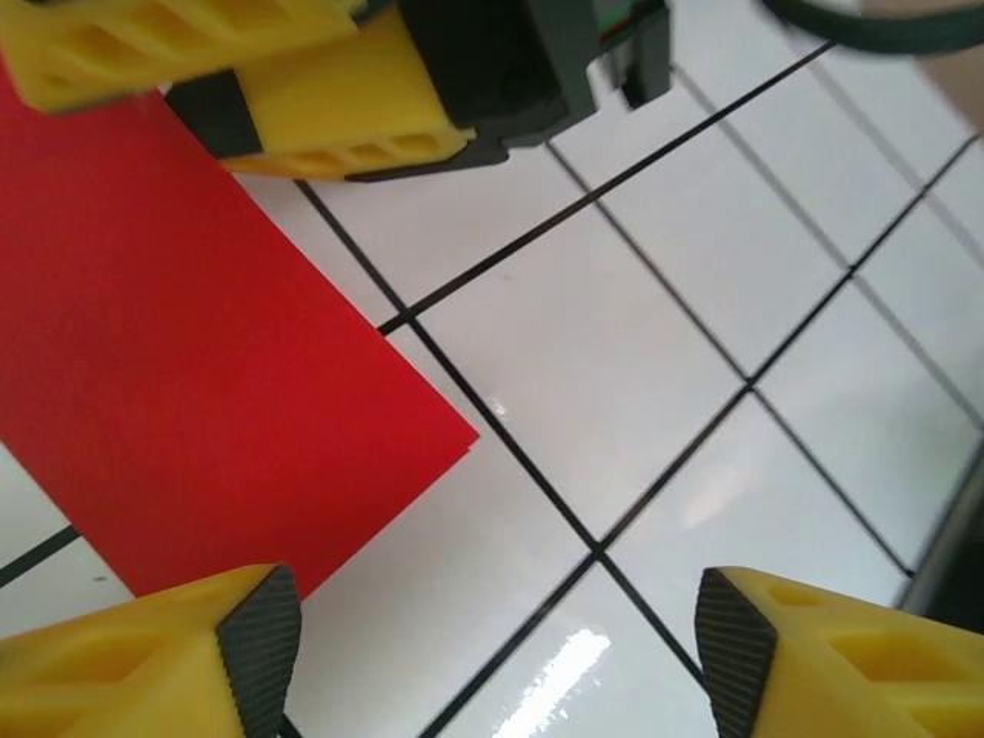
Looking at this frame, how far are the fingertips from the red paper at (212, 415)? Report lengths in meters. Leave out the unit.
0.113
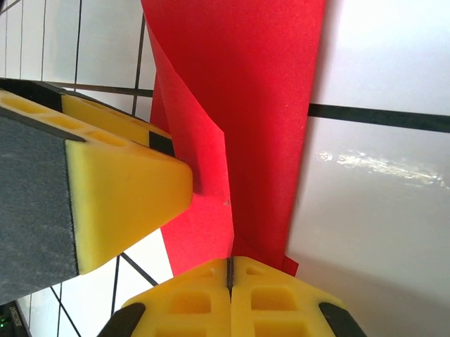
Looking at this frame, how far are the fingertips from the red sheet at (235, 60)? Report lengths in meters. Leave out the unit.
0.075
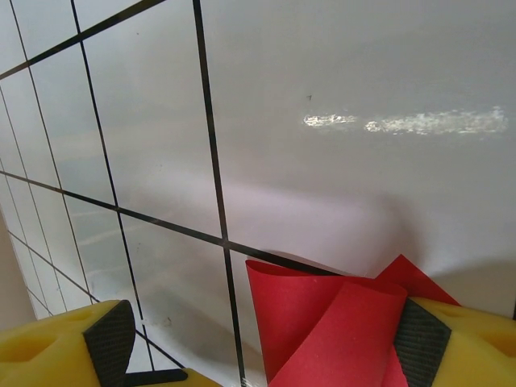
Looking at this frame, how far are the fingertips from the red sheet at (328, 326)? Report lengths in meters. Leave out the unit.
0.019
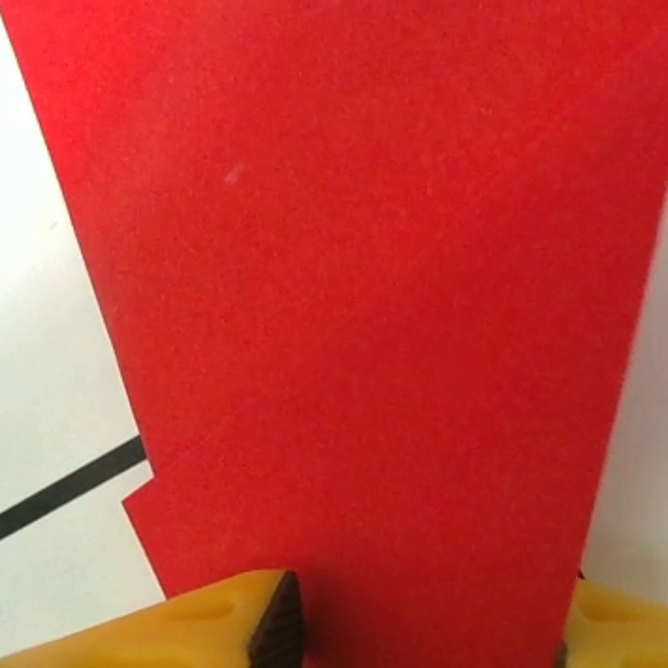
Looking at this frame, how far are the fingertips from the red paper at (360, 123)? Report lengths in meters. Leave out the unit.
0.064
